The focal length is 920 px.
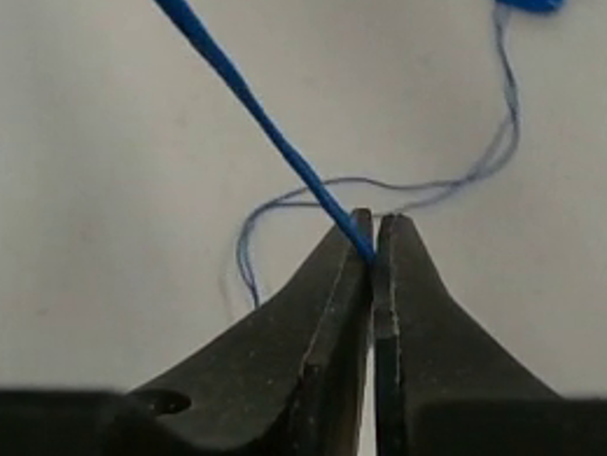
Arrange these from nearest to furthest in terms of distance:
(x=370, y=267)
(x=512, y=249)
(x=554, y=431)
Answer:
1. (x=554, y=431)
2. (x=370, y=267)
3. (x=512, y=249)

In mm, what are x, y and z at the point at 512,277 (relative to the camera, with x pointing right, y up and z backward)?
(81, -19, -351)

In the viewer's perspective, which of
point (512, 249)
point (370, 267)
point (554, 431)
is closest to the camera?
point (554, 431)

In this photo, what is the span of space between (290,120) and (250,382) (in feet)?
0.975

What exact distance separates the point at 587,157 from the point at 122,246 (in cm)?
18.8

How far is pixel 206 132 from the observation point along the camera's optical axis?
37.5cm

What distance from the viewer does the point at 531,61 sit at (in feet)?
1.259

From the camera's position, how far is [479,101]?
1.240ft

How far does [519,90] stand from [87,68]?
18.1 cm

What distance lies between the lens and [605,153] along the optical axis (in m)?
0.369

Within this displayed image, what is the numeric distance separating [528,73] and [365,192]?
0.296 ft

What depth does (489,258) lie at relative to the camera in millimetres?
354

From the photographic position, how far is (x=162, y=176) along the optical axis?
369 mm

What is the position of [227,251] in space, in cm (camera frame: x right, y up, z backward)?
(-2.8, -0.8, -35.8)

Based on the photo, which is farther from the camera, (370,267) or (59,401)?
(370,267)

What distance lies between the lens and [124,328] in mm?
348

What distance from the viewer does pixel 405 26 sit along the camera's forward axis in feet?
1.282

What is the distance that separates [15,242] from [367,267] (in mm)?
264

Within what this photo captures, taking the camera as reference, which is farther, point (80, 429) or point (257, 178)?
point (257, 178)

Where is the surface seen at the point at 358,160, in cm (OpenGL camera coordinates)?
(2.3, 2.8, -36.9)

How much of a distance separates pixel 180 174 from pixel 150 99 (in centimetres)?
3.6

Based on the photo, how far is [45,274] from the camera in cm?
35.6
